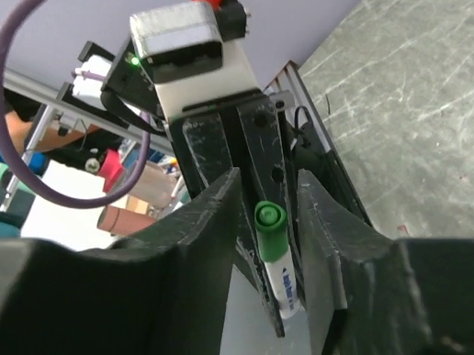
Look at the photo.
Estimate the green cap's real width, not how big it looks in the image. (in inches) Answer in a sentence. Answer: I'd estimate 0.4 in.
